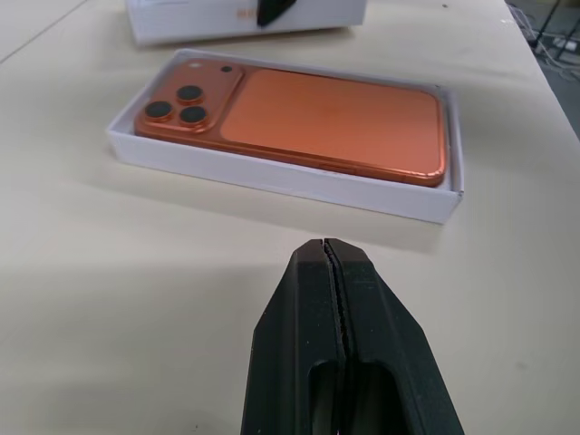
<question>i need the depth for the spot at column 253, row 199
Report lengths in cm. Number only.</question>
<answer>17.3</answer>
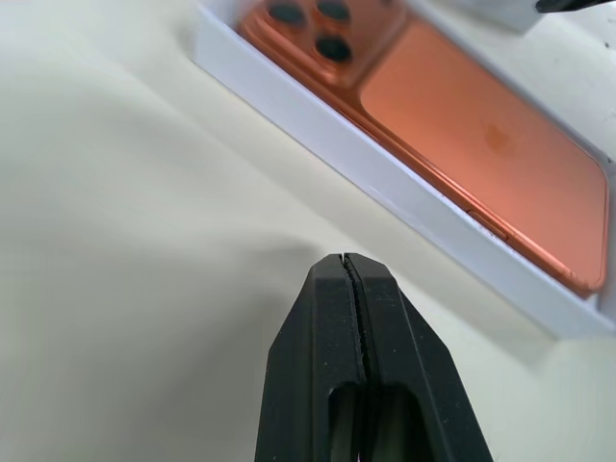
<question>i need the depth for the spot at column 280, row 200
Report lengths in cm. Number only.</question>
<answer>12.1</answer>
